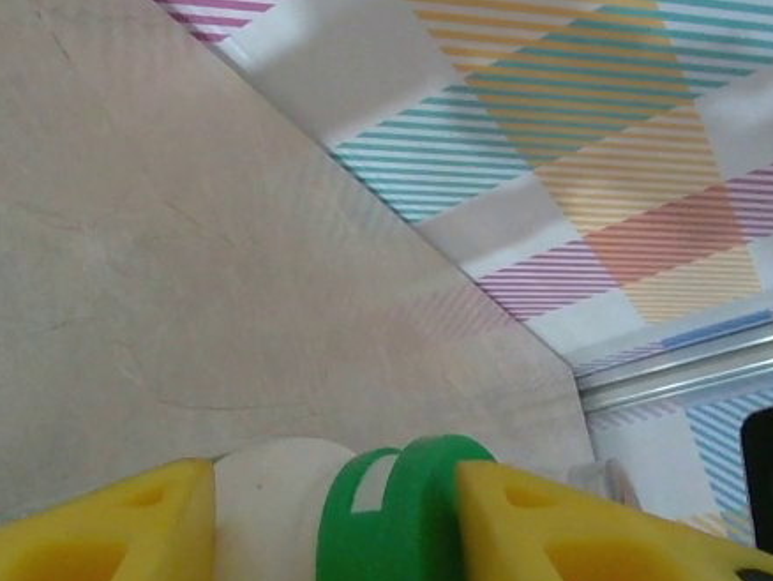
[request] Determine how far the end effector tips are from the cap seen at <413, 528>. Answer in mm. Number only.
[reply] 14
